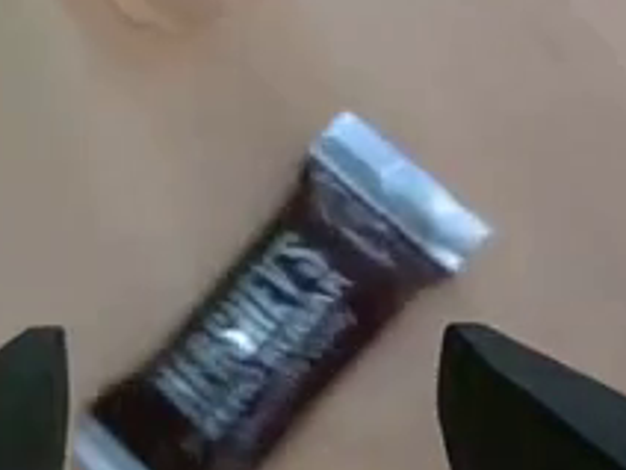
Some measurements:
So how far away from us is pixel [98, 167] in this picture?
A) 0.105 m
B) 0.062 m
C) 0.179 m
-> C
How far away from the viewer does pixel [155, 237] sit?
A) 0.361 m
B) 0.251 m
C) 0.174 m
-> C
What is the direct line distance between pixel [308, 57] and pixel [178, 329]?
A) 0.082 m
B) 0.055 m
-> B
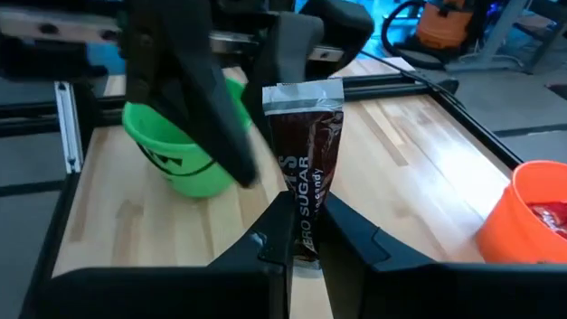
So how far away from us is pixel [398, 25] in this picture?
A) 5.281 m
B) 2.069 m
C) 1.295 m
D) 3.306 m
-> D
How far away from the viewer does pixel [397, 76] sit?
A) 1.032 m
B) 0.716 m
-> B
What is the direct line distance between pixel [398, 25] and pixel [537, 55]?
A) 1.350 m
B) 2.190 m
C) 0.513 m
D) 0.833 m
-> A
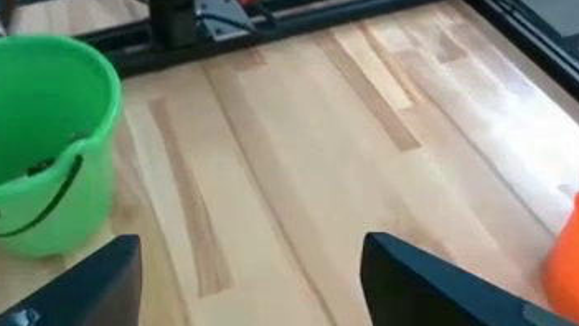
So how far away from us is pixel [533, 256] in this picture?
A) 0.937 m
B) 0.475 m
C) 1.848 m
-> B
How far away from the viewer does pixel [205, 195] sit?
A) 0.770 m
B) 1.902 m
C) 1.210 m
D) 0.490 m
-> D
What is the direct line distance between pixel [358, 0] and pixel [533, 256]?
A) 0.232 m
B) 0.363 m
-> B
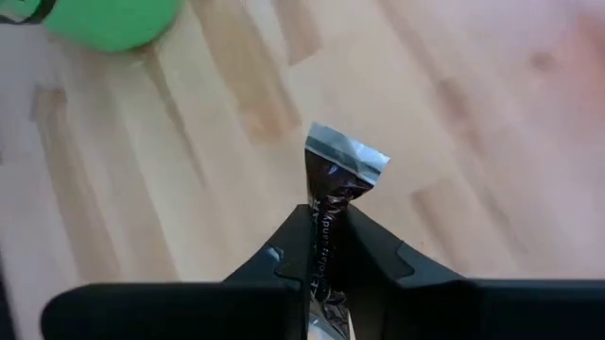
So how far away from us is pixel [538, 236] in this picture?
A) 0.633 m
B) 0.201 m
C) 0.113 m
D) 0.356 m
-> B
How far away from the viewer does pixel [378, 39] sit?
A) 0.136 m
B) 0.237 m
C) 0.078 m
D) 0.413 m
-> B
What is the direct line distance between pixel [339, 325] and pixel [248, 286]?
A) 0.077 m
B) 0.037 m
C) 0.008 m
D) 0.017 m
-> A
